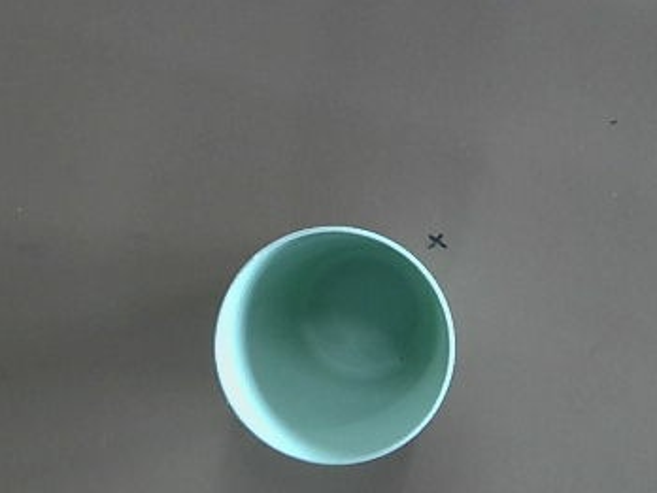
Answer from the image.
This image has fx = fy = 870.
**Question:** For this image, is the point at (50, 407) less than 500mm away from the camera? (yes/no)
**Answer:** yes

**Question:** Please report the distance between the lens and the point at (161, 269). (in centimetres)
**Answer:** 37.1cm

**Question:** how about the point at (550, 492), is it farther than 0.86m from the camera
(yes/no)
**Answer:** no

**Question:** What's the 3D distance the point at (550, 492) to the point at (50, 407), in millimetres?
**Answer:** 213mm

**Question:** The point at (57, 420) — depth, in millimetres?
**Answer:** 382mm

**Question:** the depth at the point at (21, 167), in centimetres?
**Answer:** 37.9cm

